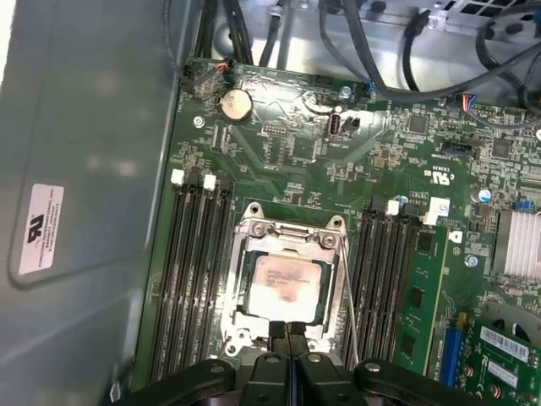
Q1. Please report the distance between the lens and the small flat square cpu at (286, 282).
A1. About 21.4 cm

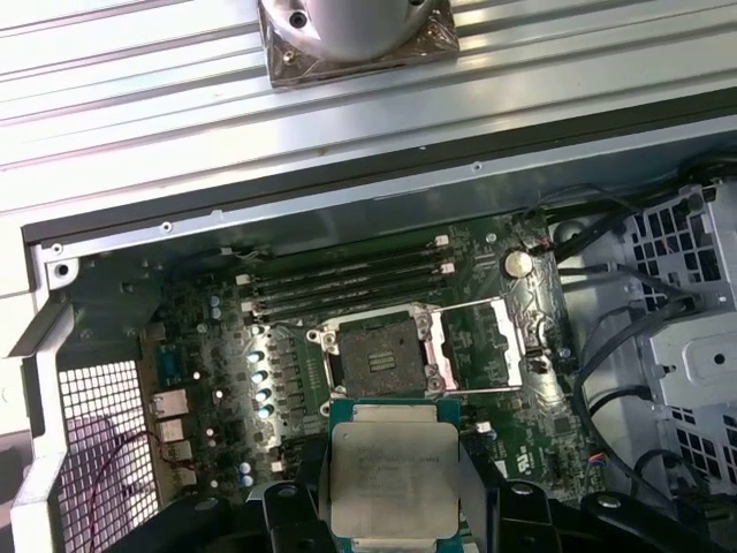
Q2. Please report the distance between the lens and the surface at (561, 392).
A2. About 33.5 cm

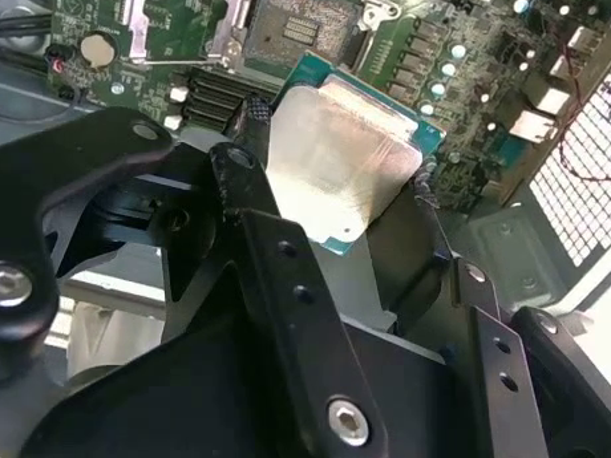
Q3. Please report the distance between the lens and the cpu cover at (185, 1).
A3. About 29.5 cm

